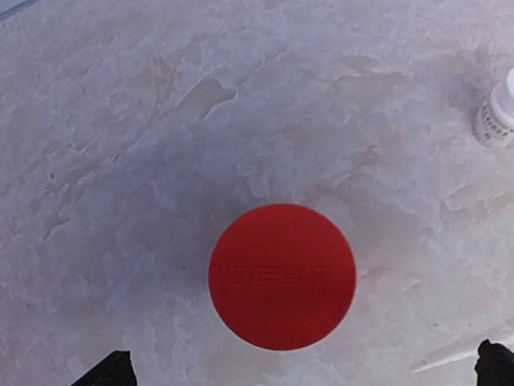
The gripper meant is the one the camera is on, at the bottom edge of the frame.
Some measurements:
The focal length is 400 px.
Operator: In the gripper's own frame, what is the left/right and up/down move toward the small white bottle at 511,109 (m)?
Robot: right: 0.122 m / up: 0.029 m
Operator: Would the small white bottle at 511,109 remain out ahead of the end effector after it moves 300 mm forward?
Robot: no
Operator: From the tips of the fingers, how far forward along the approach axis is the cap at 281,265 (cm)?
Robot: 4.4 cm
